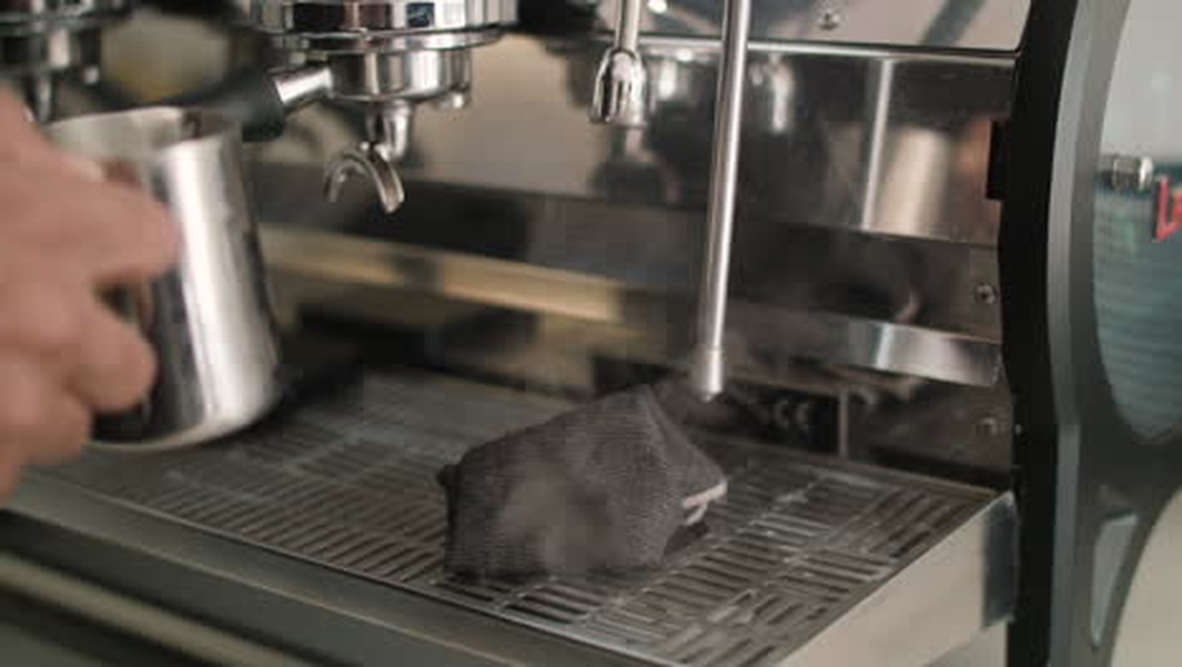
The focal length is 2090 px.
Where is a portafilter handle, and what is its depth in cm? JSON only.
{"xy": [258, 97], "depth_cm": 91.5}
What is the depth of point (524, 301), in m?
1.157
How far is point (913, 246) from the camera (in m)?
1.000
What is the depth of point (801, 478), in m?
1.010
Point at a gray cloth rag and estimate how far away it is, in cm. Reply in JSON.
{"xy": [579, 491], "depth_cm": 89.6}
